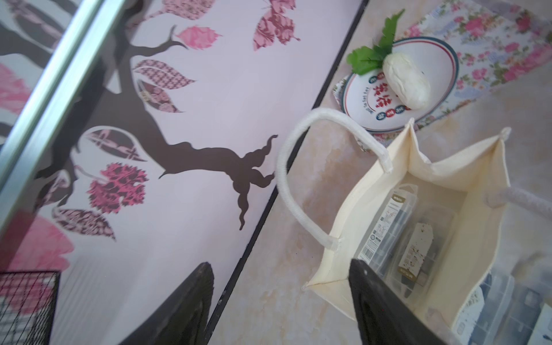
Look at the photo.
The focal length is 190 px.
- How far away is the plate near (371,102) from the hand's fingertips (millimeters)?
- It measures 412 mm.
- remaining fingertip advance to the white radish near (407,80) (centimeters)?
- 29.8 cm forward.
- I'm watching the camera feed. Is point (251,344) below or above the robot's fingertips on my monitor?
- In the frame, point (251,344) is below the robot's fingertips.
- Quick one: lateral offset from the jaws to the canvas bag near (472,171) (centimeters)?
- That's 21.9 cm right.
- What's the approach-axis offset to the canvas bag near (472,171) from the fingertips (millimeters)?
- Approximately 128 mm.
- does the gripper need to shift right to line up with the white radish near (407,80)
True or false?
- true
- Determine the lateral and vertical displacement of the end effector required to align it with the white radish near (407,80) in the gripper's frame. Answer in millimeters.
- It's 224 mm right and 60 mm up.
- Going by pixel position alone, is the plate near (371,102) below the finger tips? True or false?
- False.
